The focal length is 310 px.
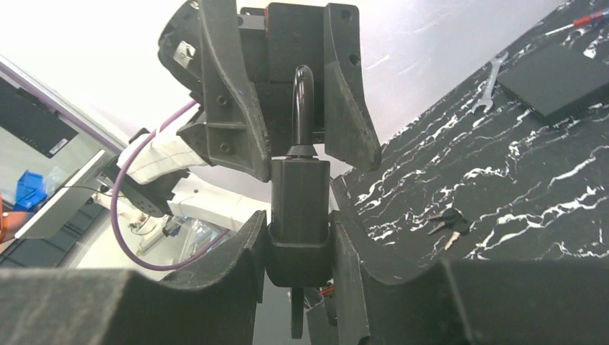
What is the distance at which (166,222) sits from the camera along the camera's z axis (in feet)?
4.384

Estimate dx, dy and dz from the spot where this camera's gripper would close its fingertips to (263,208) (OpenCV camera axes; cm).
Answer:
(-5.9, 3.4, 35.3)

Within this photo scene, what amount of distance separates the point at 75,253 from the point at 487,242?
2.675 metres

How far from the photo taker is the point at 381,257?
0.280 feet

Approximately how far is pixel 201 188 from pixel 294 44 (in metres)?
0.369

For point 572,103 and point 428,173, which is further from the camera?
point 428,173

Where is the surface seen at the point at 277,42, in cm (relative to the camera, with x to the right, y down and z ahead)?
(-1.8, -8.7, 20.3)

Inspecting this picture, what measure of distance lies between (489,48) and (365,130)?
714mm

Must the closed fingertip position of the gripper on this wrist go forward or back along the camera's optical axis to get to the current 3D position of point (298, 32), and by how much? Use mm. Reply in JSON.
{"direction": "forward", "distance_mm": 57}

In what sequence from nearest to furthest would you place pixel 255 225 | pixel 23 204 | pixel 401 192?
pixel 255 225, pixel 401 192, pixel 23 204

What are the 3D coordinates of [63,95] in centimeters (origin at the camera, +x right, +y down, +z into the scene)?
(-49.4, -16.3, 63.0)

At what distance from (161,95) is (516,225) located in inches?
26.96

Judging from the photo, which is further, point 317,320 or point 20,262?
point 20,262

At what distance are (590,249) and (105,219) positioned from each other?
9.797 ft

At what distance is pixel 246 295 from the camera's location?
0.092m

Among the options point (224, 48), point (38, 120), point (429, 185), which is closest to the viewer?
point (224, 48)

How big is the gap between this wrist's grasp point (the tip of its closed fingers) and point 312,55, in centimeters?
11.7

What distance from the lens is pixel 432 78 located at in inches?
28.80

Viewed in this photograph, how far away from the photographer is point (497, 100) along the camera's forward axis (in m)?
0.572

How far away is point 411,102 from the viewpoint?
0.753m

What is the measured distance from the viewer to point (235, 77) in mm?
165

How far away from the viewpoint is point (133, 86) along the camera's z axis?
0.654 metres

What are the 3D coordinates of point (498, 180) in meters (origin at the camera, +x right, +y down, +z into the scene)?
(0.290, 0.006, 0.463)

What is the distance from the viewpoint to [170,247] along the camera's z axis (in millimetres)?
1304

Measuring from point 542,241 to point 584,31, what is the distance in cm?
42.4

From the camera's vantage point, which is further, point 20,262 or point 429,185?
point 20,262

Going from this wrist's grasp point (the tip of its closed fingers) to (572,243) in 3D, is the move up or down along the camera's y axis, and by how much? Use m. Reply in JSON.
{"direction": "down", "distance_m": 0.058}
